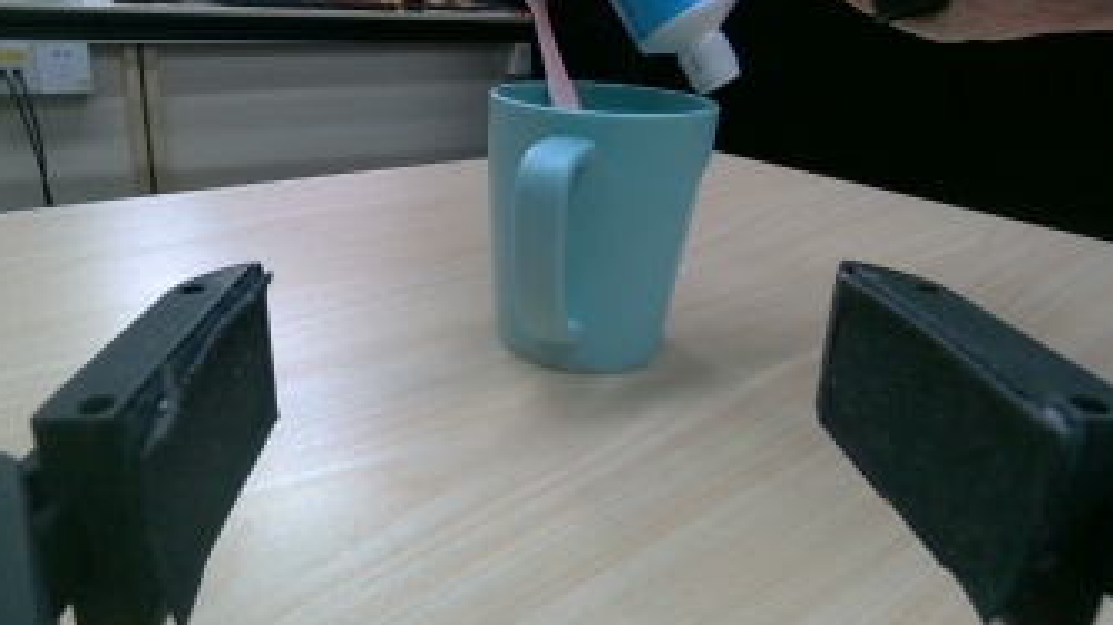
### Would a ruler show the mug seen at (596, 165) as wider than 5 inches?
no

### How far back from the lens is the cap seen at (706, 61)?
The cap seen at (706, 61) lies at roughly 9.9 inches from the camera.

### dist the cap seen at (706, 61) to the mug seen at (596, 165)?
The mug seen at (596, 165) lies at a distance from the cap seen at (706, 61) of about 2.2 inches.

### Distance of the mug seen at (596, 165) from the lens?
Measured from the camera, the mug seen at (596, 165) is 9.5 inches away.

